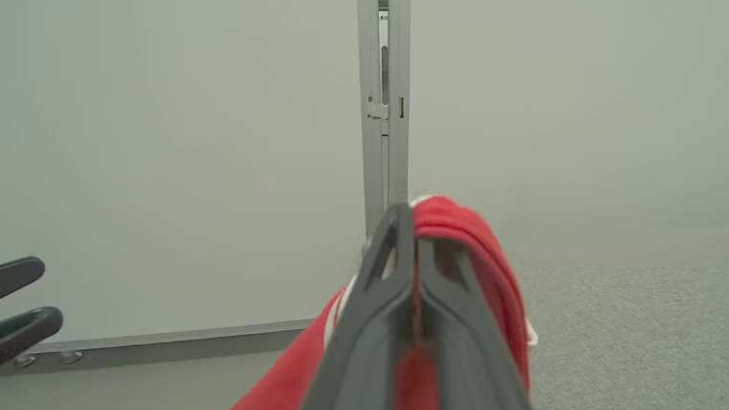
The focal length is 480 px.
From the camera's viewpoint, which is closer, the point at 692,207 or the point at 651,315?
the point at 651,315

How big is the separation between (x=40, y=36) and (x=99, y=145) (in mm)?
180

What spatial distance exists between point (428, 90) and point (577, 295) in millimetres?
457

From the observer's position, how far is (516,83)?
31.52 inches

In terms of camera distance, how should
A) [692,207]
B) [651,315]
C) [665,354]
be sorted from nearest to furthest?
[665,354]
[651,315]
[692,207]

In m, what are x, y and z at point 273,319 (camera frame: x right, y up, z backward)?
(-0.173, -0.220, -0.933)

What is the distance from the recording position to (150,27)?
724mm

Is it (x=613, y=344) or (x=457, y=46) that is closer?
(x=613, y=344)

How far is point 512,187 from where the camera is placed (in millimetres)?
873

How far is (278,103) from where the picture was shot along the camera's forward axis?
0.783 meters

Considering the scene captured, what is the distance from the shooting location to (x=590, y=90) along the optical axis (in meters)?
0.814

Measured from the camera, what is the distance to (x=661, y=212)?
91.9 centimetres

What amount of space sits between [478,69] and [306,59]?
29.1 cm

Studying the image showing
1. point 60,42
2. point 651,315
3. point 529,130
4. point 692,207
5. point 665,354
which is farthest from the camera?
point 692,207

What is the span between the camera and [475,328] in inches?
2.87

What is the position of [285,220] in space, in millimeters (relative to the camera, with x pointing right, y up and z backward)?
(-139, -28, -860)

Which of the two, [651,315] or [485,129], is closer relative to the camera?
[651,315]

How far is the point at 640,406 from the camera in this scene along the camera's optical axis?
327 mm

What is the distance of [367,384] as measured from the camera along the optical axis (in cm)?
6.6

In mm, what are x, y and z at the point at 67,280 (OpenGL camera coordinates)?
(-520, -132, -866)

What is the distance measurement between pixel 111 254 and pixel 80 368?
0.814 feet

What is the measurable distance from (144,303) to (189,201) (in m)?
0.221

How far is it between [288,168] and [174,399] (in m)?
0.442
